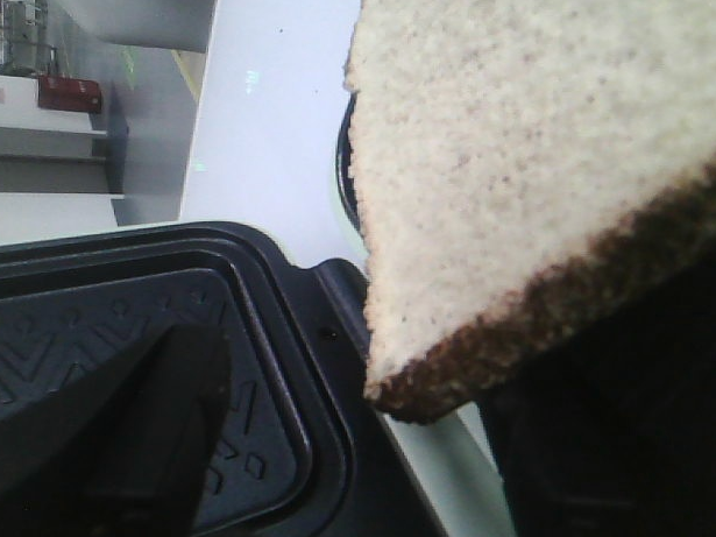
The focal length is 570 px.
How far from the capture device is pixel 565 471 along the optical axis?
7.7 centimetres

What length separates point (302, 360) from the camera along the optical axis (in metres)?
0.18

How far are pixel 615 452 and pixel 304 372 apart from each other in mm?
108

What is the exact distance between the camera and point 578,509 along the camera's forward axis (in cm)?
7.2

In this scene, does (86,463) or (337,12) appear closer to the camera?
(86,463)

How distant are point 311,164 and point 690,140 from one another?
1.014 feet

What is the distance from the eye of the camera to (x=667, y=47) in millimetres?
69

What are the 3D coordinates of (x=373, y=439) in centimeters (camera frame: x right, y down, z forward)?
(0.4, 4.7, 16.0)

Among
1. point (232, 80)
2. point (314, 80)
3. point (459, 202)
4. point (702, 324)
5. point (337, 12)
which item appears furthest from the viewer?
point (232, 80)

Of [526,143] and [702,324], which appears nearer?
[526,143]

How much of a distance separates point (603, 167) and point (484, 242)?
0.02 m

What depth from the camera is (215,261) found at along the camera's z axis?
0.20 m

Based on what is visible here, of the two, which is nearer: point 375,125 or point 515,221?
point 515,221

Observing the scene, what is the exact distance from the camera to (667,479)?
0.248 feet

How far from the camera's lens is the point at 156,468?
0.257 feet

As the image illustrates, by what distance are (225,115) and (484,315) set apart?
45.1 centimetres

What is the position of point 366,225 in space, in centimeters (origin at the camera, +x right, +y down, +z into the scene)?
(0.2, -0.8, 11.1)

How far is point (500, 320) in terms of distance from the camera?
83 millimetres

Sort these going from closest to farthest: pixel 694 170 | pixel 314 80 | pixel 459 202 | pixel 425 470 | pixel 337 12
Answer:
pixel 694 170, pixel 459 202, pixel 425 470, pixel 337 12, pixel 314 80

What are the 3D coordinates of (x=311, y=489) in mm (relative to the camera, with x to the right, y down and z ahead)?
(-12, 56, 150)

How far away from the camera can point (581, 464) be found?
7.8 cm

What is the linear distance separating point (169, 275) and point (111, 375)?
115mm

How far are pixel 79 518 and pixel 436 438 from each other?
0.10 meters
